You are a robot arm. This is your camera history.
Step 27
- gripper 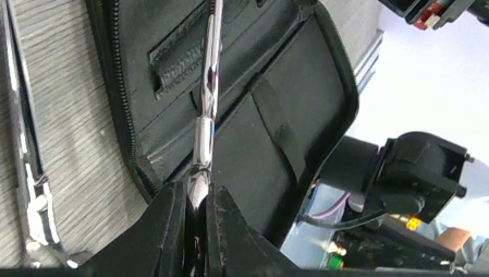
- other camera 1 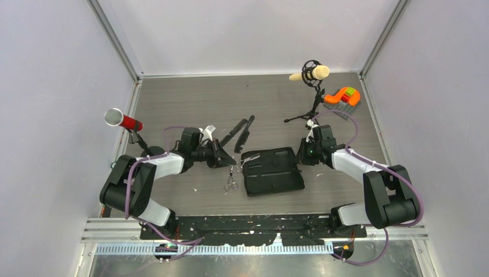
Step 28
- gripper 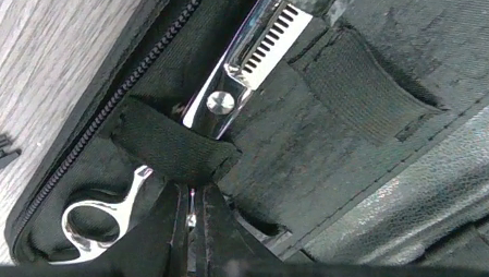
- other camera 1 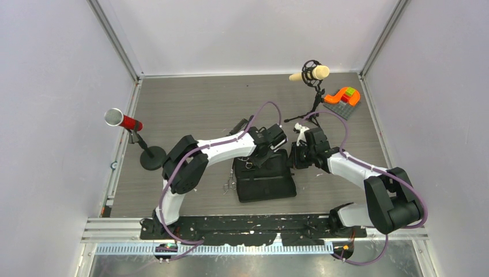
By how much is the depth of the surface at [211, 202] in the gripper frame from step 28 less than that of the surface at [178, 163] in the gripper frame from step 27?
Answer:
12.4 cm
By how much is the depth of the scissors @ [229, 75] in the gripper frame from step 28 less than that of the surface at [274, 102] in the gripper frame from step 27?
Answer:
21.2 cm
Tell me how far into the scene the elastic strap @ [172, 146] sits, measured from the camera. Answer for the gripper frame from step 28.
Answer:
Around 14.0 cm
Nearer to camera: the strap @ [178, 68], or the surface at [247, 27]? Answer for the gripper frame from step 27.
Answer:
The strap @ [178, 68]
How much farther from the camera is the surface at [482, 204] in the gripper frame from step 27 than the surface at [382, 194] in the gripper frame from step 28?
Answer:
32.7 cm
